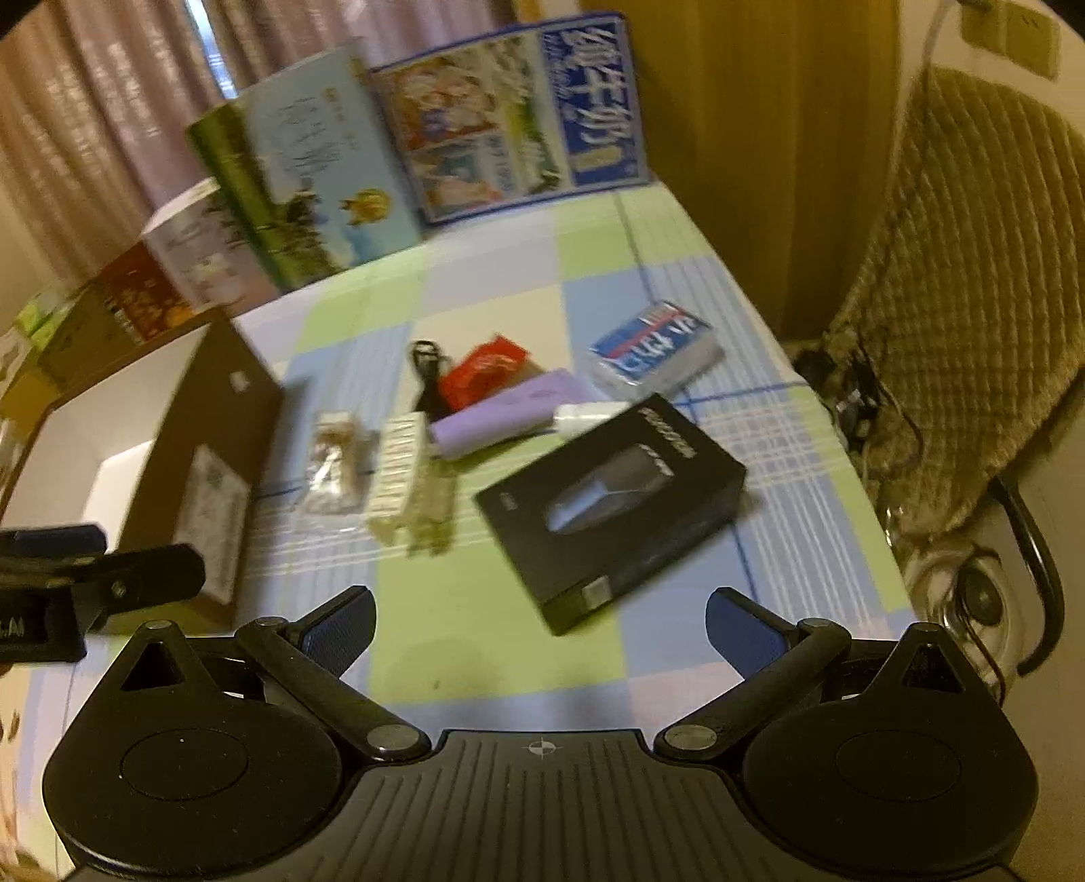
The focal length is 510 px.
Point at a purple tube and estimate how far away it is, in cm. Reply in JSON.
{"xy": [514, 412], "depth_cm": 34.6}
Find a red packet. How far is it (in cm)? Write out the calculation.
Position in the image: (491, 362)
Endpoints: (448, 403), (515, 344)
Apparent span = sqrt((515 - 448)**2 + (403 - 344)**2) = 89 px
Actual span ~ 6.8 cm
Distance = focal length * actual span / apparent span = 510 * 6.8 / 89 = 39.0 cm
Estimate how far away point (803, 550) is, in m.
0.27
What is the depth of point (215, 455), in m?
0.33
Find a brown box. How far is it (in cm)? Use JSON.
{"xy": [156, 448], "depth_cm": 26.4}
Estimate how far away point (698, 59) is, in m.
0.48
